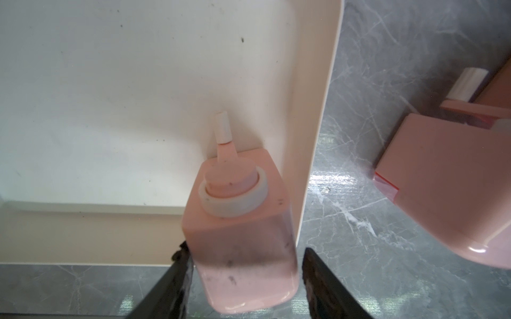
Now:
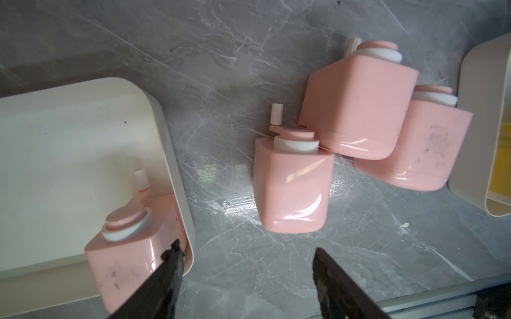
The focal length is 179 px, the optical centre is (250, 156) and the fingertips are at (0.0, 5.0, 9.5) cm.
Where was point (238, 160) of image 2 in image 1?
[367, 138]
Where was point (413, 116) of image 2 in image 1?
out of view
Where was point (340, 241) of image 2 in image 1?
[428, 258]
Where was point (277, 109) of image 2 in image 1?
[475, 77]
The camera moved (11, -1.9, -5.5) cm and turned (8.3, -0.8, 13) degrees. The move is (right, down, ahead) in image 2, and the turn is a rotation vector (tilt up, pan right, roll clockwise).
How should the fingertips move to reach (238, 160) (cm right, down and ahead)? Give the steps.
Same point in image 1: (367, 138)
Lens distortion: small
Without the rotation = (367, 138) rotated by (-8.3, 0.8, -13) degrees = (365, 138)
Shift in x = 365 - 238 = 127 px
Pixels from centre = 365 - 250 = 115 px
Depth = (focal length × move right - pixels from centre × move ahead) / shift = (179 × 11 - 115 × (-5.5)) / 127 = (1969 - (-632.5)) / 127 = 2601.5 / 127 = 20.5 cm
Right of the camera = (x - centre x) × depth / focal length = (238 - 250) × 20.5 / 179 = -1.4 cm
Down from the camera = (y - centre y) × depth / focal length = (160 - 156) × 20.5 / 179 = 0.5 cm
From the fingertips = (right, down, depth) - fingertips = (-1.4, 0.5, 20.5) - (0.0, 5.0, 9.5) = (-1.4, -4.5, 11.0) cm
Would the fingertips close on that exact spot? no
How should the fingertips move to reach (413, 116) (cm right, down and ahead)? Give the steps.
Same point in image 1: out of view, so can't triangulate
Depth ≈ 13.1 cm
Right of the camera = (x - centre x) × depth / focal length = (413 - 250) × 13.1 / 179 = 11.9 cm
Down from the camera = (y - centre y) × depth / focal length = (116 - 156) × 13.1 / 179 = -2.9 cm
From the fingertips = (right, down, depth) - fingertips = (11.9, -2.9, 13.1) - (0.0, 5.0, 9.5) = (11.9, -7.9, 3.6) cm
Would the fingertips close on that exact spot? no
